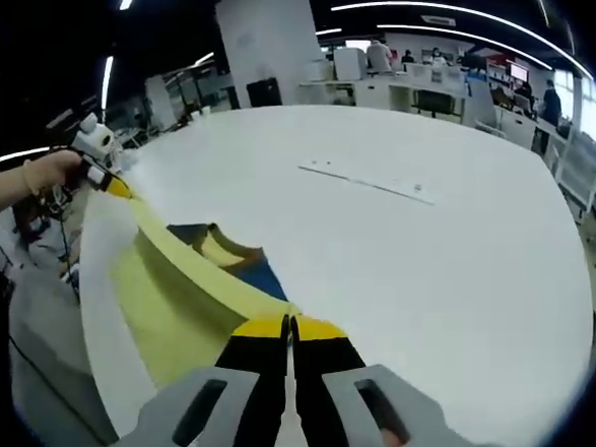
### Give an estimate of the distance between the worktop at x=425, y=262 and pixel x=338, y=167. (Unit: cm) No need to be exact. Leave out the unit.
28

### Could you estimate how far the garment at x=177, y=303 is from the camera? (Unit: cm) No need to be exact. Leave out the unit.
24

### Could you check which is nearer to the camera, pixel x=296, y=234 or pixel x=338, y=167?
pixel x=296, y=234

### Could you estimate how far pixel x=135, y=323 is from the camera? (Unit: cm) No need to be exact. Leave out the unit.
22

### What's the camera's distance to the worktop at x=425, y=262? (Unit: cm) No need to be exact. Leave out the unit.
23

